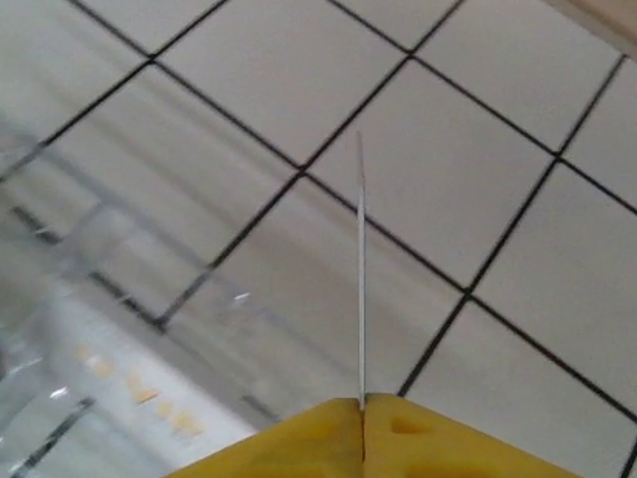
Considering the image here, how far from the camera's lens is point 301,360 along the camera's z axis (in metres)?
0.265

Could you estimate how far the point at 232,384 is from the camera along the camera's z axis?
25.7 centimetres

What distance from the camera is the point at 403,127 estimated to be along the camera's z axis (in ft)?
1.040

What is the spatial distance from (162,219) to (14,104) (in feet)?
0.307

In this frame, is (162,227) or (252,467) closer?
(252,467)

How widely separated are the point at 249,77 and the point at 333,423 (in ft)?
0.855

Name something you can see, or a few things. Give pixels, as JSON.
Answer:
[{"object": "thin pale card", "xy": [361, 279]}]

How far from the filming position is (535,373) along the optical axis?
27.6 cm

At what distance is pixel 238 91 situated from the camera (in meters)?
0.312

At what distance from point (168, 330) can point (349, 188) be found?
107 millimetres

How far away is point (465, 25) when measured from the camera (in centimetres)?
35.1

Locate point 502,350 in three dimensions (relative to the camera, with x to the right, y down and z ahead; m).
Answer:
(0.084, 0.051, 0.278)

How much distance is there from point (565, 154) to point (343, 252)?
13.9 centimetres

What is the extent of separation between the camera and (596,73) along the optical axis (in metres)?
0.350

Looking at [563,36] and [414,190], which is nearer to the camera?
[414,190]

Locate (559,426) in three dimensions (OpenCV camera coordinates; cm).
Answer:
(10.7, 8.3, 26.8)

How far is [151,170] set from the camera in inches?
11.39

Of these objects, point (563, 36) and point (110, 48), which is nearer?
point (110, 48)
